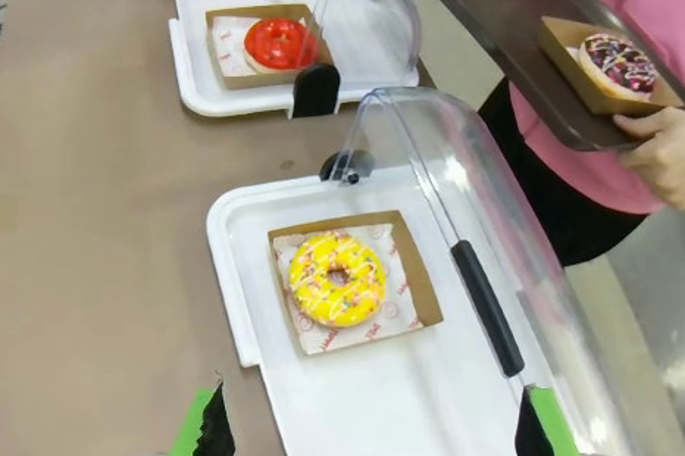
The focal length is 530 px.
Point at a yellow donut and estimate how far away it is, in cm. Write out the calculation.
Pixel: (337, 274)
Endpoints: (290, 279), (384, 279)
Size in the image = 384 - 290 = 94 px
Real size ≈ 9.0 cm
Depth = focal length · real size / size in the image = 530 · 9.0 / 94 = 50.7 cm
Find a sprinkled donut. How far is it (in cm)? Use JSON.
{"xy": [612, 61], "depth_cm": 45.9}
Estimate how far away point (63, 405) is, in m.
0.412
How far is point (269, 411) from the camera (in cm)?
45.9
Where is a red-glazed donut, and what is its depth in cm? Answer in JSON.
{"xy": [278, 43], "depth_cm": 63.1}
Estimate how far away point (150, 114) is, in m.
0.577
